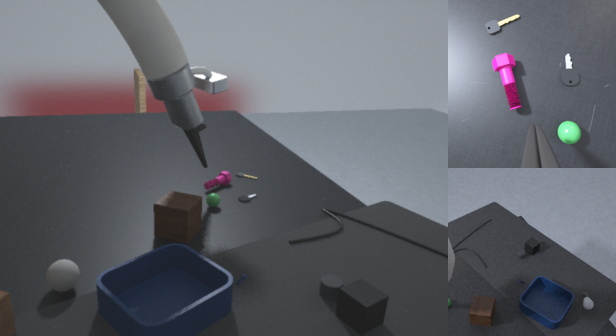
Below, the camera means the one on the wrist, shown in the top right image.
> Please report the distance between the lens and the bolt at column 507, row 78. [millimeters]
about 192 millimeters
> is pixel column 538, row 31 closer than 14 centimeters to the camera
nope
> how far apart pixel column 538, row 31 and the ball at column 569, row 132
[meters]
about 0.14 meters
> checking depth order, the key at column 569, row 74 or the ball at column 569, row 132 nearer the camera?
the ball
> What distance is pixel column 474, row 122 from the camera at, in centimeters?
about 20 centimeters
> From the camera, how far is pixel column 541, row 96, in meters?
about 0.21 meters
